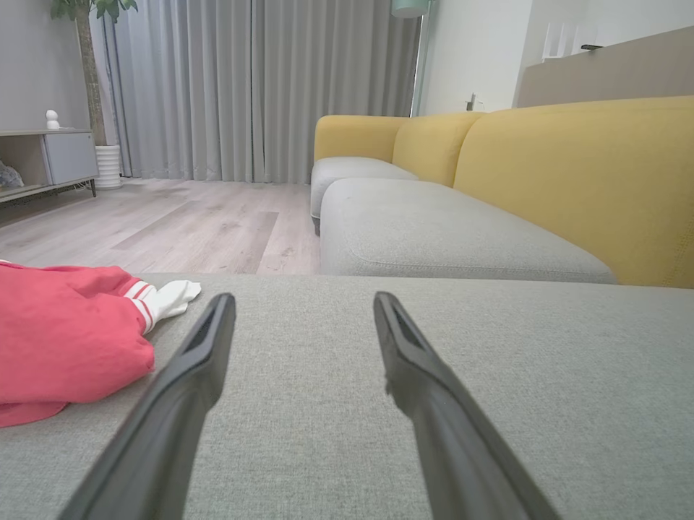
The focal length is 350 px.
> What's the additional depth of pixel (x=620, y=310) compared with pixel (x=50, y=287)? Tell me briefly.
About 0.18 metres further away.
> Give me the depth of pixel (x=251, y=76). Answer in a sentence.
It's about 3.35 metres away.
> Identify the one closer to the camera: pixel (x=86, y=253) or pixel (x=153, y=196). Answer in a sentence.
Pretty sure it's pixel (x=86, y=253).
